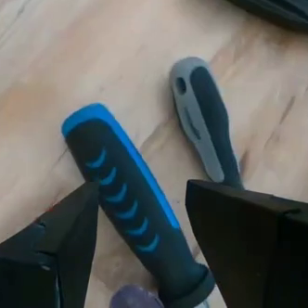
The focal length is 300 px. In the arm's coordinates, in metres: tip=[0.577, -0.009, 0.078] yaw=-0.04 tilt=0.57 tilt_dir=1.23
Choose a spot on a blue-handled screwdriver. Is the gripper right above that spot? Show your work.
Blue-handled screwdriver: pixel (126, 196)
Where the gripper would land: (119, 198)
Error right in the picture: about 0.003 m
Error up in the picture: about 0.000 m
Picture right, in the arm's axes = (cos(yaw), sin(yaw)) = (cos(-0.04), sin(-0.04)) = (0.999, -0.040)
Picture up, in the arm's axes = (-sin(yaw), cos(yaw)) = (0.040, 0.999)
Move = error right * picture right + error up * picture up = 0.003 * (0.999, -0.040) + 0.000 * (0.040, 0.999) = (0.003, 0.000) m
Target = tip + move = (0.577, -0.009) + (0.003, 0.000) = (0.580, -0.009) m
Length of the move = sqrt(0.003^2 + 0.000^2) = 0.003 m
Lined up (within 0.02 m)? 0.003 < 0.02, so yes
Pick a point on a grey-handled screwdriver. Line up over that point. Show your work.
Grey-handled screwdriver: pixel (205, 127)
Where the gripper would land: (119, 198)
Error right in the picture: about 0.053 m
Error up in the picture: about 0.041 m
Picture right, in the arm's axes = (cos(yaw), sin(yaw)) = (cos(-0.04), sin(-0.04)) = (0.999, -0.040)
Picture up, in the arm's axes = (-sin(yaw), cos(yaw)) = (0.040, 0.999)
Move = error right * picture right + error up * picture up = 0.053 * (0.999, -0.040) + 0.041 * (0.040, 0.999) = (0.055, 0.039) m
Target = tip + move = (0.577, -0.009) + (0.055, 0.039) = (0.632, 0.030) m
Length of the move = sqrt(0.055^2 + 0.039^2) = 0.067 m
Lined up before moving (within 0.02 m)? 0.067 >= 0.02, so no
